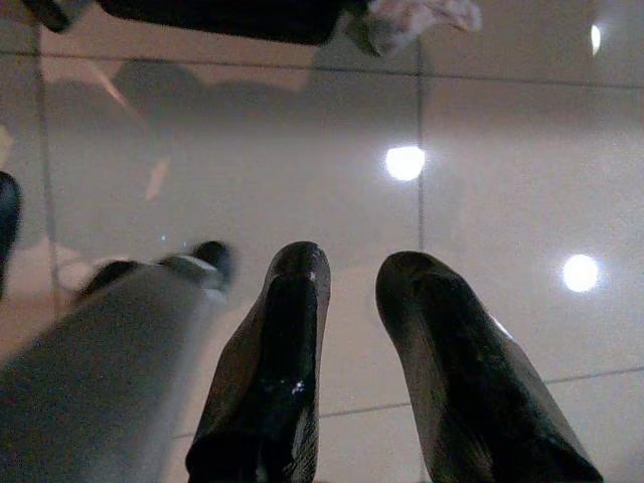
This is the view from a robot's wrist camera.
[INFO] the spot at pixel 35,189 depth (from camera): 0.560 m.
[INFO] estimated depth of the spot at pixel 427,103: 0.674 m.
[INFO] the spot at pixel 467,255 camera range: 0.715 m.
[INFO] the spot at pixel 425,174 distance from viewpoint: 0.686 m.
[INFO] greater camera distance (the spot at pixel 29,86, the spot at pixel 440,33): The spot at pixel 440,33.
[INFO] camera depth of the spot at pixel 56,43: 0.543 m.
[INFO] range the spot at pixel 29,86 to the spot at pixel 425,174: 0.589 m.
